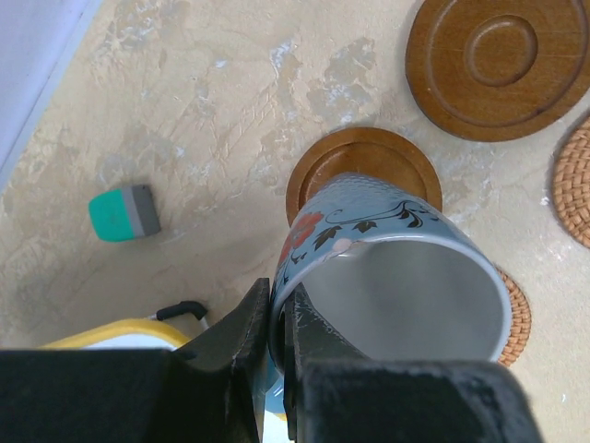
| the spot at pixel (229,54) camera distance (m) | 0.265 |
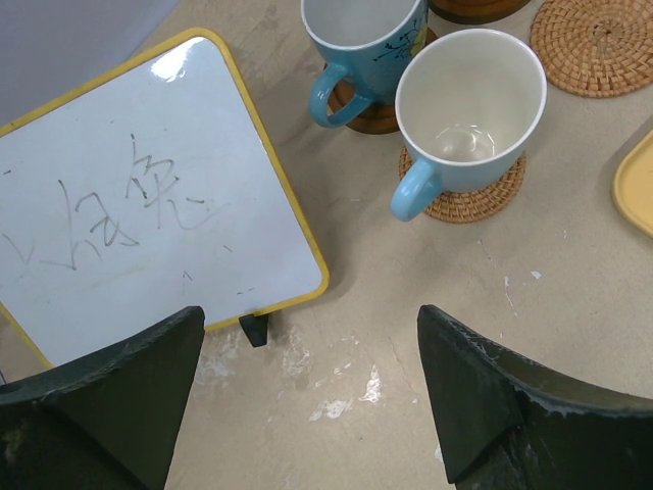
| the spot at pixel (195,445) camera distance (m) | 0.365 |
